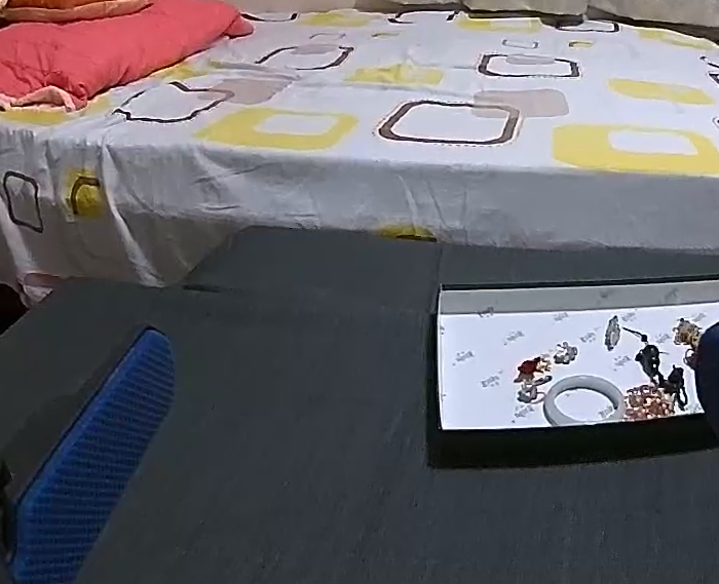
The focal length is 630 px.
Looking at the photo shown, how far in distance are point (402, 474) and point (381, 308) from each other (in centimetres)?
23.2

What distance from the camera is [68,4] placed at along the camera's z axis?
1.324 metres

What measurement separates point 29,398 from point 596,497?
49.8cm

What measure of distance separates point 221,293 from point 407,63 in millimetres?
878

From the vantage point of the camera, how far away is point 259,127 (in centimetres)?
101.5

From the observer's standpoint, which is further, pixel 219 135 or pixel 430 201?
pixel 219 135

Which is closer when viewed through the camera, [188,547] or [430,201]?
[188,547]

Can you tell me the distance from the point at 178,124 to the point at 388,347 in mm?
641

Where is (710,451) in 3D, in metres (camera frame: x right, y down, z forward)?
(0.274, 0.143, 0.447)

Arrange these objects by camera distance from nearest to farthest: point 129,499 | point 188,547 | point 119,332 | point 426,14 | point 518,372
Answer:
point 188,547, point 129,499, point 518,372, point 119,332, point 426,14

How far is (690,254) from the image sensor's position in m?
0.749

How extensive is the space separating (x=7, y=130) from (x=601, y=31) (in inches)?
66.81

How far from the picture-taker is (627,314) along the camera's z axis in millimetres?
617

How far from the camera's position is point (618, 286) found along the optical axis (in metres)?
0.616

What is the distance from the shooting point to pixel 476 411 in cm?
52.3

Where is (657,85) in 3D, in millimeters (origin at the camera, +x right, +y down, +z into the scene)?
(626, -417, 1171)

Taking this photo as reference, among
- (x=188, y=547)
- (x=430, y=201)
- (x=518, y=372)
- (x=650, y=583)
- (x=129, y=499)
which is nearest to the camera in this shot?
(x=650, y=583)

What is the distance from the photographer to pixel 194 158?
93.5 cm

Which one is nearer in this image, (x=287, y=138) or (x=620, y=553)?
(x=620, y=553)

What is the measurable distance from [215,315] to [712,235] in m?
0.628

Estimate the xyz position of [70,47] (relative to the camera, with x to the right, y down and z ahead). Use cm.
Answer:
(-67.6, -51.5, 125.9)

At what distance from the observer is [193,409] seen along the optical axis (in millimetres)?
542

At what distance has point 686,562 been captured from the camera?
36.6 cm
